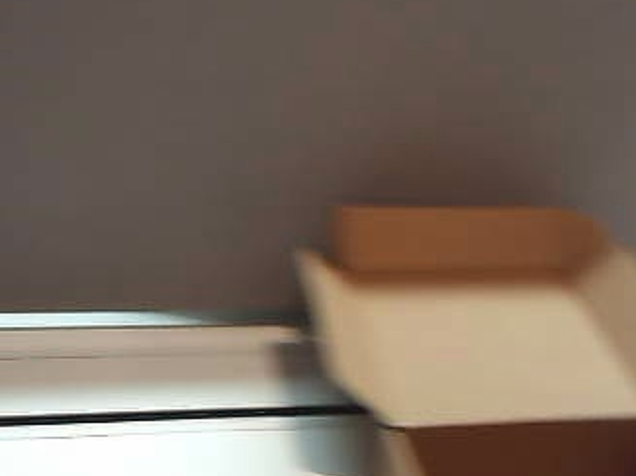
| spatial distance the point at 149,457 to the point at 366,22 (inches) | 14.6 |
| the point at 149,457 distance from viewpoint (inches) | 25.5 |
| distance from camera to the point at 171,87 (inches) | 27.9 |
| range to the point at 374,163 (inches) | 30.2 |
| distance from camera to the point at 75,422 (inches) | 26.6 |
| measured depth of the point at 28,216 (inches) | 29.2 |
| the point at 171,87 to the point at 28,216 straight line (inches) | 6.5 |
